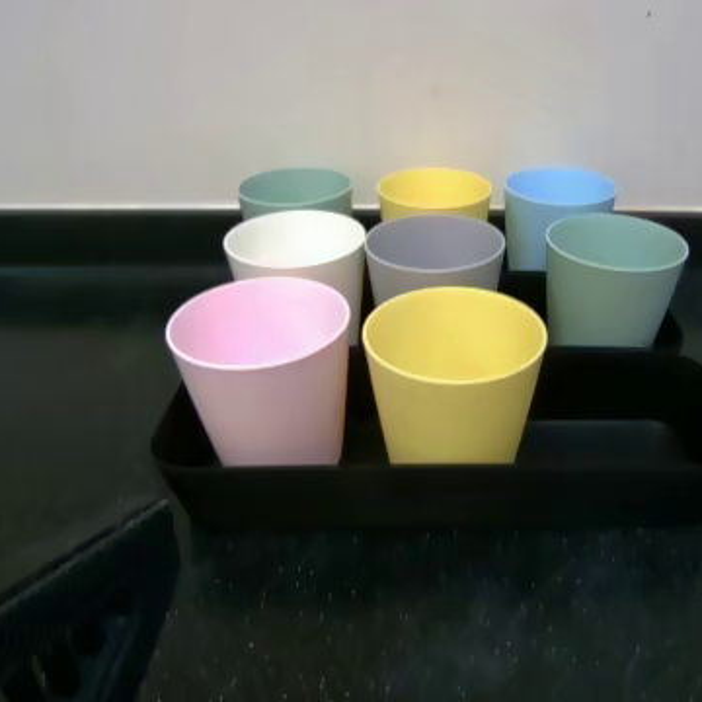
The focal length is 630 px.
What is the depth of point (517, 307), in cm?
27.5
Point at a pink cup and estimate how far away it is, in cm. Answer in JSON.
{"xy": [258, 371], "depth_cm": 23.6}
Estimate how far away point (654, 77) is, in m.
0.432
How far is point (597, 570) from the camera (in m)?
0.270
